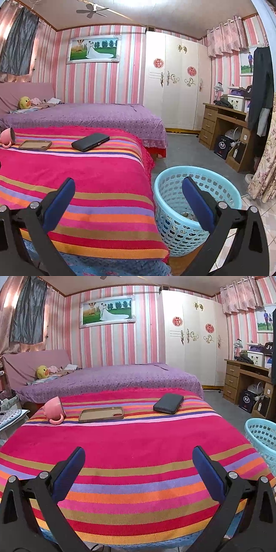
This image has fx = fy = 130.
<question>Could you figure out which of the wooden desk located at (225,127) and the striped bed cover located at (85,182) is farther away?</question>
<answer>Seen from the camera, of the wooden desk located at (225,127) and the striped bed cover located at (85,182) the further one is the wooden desk.</answer>
<question>How far back from the lens is the point at (129,111)?</question>
<answer>The camera is separated from the point at (129,111) by 1.65 m.</answer>
<question>camera distance: the point at (109,185) less than the point at (223,53)?</question>
<answer>Yes.</answer>
<question>camera to the point at (131,179) distance pls</question>
<answer>The camera is separated from the point at (131,179) by 0.31 m.</answer>
<question>What's farther from the viewpoint: the point at (61,83) or the point at (130,107)?</question>
<answer>Of the pair the point at (61,83) and the point at (130,107), the one farther out is the point at (61,83).</answer>
<question>distance from the point at (61,83) to the wooden desk located at (225,127)?</question>
<answer>distance from the point at (61,83) to the wooden desk located at (225,127) is roughly 3.67 m</answer>
<question>camera to the point at (61,62) distance pls</question>
<answer>The point at (61,62) has a depth from the camera of 2.49 m.</answer>
